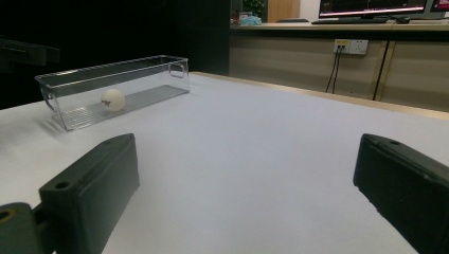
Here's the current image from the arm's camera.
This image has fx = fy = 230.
### How wide must the gripper open to fit around the ping-pong ball near <112, 96> (centimeters)?
3.7

### Give the depth of the ping-pong ball near <112, 96> relative to the camera. In centimeters, please.
38.5

